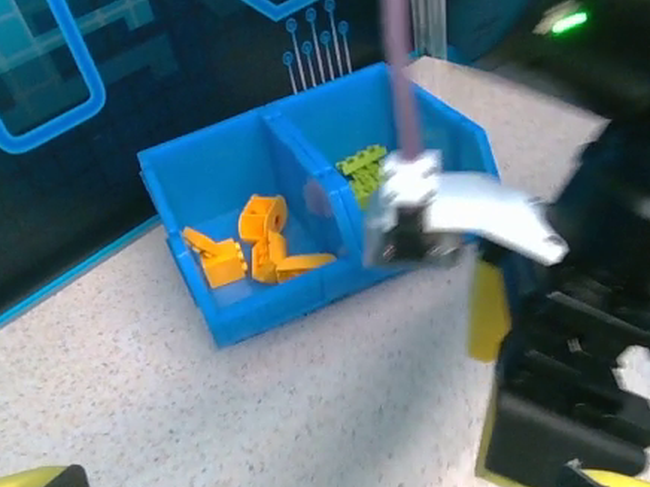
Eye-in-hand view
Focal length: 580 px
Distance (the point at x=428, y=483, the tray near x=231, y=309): 218 millimetres.
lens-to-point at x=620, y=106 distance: 189 millimetres.
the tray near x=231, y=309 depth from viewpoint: 507 millimetres.
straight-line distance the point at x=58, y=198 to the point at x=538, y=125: 593 millimetres.
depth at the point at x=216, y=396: 507 millimetres.
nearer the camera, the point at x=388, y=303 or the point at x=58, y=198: The point at x=388, y=303.
